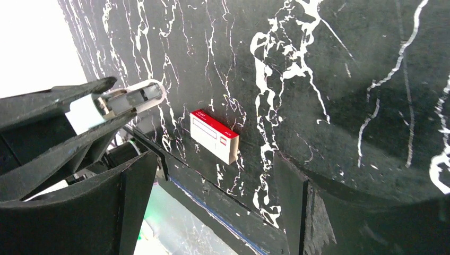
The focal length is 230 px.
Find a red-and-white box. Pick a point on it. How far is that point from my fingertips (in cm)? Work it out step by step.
Where the fingertips would meet: pixel (213, 157), depth ≈ 14.9 cm
Red-and-white box: pixel (217, 138), depth ≈ 26.0 cm
Forward = object depth − fingertip depth = 26.0 − 14.9 = 11.1 cm
Right of the fingertips ≈ -0.1 cm
Down from the fingertips ≈ -0.8 cm
Distance = √(forward² + right² + down²) = √(11.1² + (-0.1)² + (-0.8)²) = 11.1 cm
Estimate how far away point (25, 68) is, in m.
0.55
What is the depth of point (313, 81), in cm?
16.9
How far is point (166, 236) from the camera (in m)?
0.71
